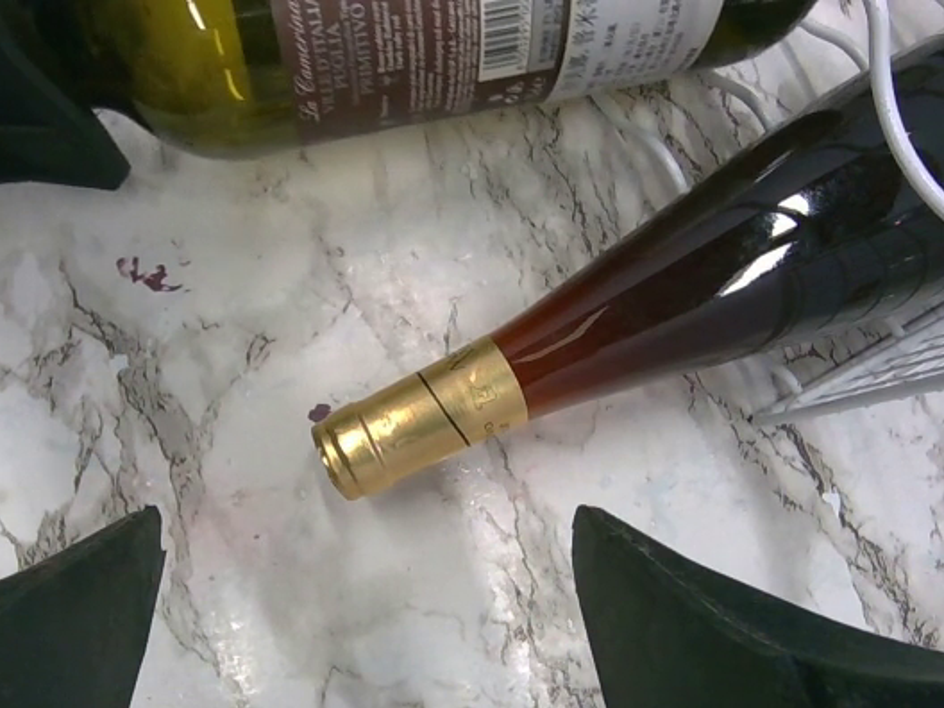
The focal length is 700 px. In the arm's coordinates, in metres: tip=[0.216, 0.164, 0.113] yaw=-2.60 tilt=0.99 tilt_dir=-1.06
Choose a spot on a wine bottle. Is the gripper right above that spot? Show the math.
Wine bottle: at (805, 240)
Spot straight below the gripper: (367, 522)
Error right in the image ~ 0.126 m
Error up in the image ~ 0.078 m
Image right, in the arm's axes = (cos(yaw), sin(yaw)) = (cos(-2.60), sin(-2.60)) = (-0.857, -0.516)
Image up, in the arm's axes = (-sin(yaw), cos(yaw)) = (0.516, -0.857)
Move = error right * image right + error up * image up = 0.126 * (-0.857, -0.516) + 0.078 * (0.516, -0.857) = (-0.068, -0.132) m
Target = tip + move = (0.216, 0.164) + (-0.068, -0.132) = (0.148, 0.032) m
Distance to move = sqrt((-0.068)**2 + (-0.132)**2) = 0.148 m
Lined up (within 0.02 m)? 0.148 >= 0.02, so no
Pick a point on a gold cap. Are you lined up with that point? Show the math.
Gold cap: at (463, 401)
Spot straight below the gripper: (367, 522)
Error right in the image ~ 0.030 m
Error up in the image ~ 0.036 m
Image right, in the arm's axes = (cos(yaw), sin(yaw)) = (cos(-2.60), sin(-2.60)) = (-0.857, -0.516)
Image up, in the arm's axes = (-sin(yaw), cos(yaw)) = (0.516, -0.857)
Move = error right * image right + error up * image up = 0.030 * (-0.857, -0.516) + 0.036 * (0.516, -0.857) = (-0.007, -0.046) m
Target = tip + move = (0.216, 0.164) + (-0.007, -0.046) = (0.209, 0.118) m
Distance to move = sqrt((-0.007)**2 + (-0.046)**2) = 0.047 m
Lined up (within 0.02 m)? 0.047 >= 0.02, so no
